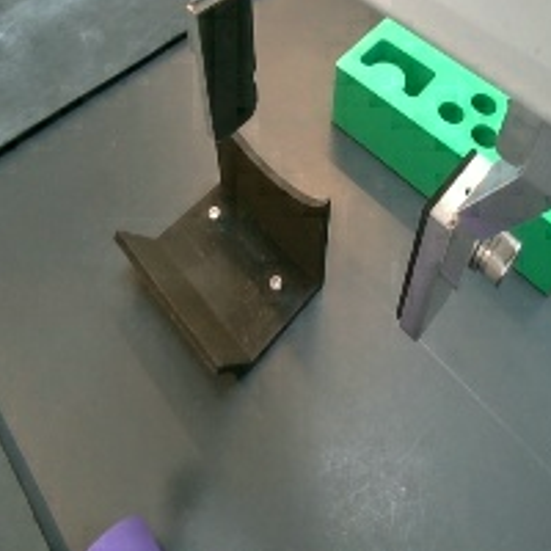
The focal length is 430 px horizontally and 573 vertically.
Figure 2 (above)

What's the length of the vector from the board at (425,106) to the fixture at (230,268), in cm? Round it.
~19 centimetres
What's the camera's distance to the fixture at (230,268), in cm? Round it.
~34 centimetres
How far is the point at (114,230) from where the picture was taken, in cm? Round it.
~37 centimetres
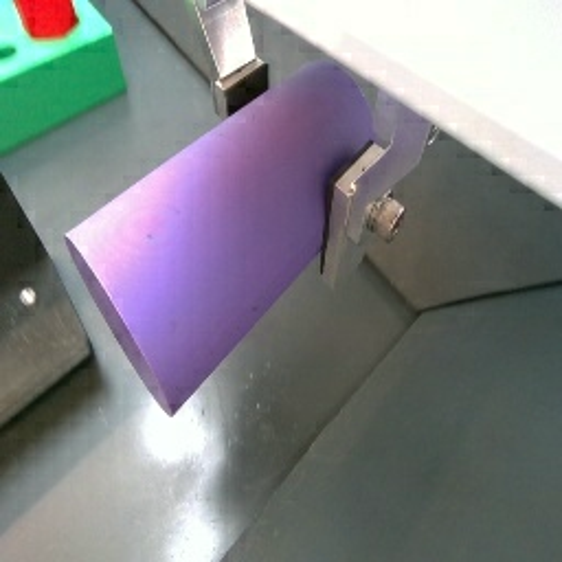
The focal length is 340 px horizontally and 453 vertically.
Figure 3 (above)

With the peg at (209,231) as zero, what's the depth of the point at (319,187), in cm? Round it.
~2 centimetres
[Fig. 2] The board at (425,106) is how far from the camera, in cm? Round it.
~36 centimetres
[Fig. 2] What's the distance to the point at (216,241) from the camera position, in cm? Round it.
~36 centimetres
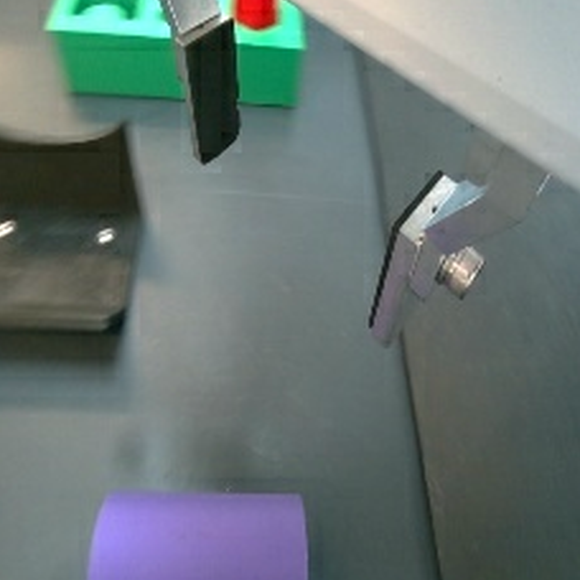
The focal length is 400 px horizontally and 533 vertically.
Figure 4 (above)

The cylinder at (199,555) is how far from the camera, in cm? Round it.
~18 centimetres
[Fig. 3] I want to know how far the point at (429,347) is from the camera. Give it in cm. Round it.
~23 centimetres
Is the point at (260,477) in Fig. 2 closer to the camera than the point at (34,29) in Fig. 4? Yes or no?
Yes
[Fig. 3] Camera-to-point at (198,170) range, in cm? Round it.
~10 centimetres
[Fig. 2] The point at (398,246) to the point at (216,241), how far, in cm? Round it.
~15 centimetres
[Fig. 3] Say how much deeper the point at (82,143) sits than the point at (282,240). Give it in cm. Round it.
~23 centimetres
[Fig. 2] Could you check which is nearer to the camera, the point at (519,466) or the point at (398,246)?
The point at (519,466)
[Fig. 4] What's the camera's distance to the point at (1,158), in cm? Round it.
~28 centimetres
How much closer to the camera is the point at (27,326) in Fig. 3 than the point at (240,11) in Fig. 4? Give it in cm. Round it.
13 centimetres
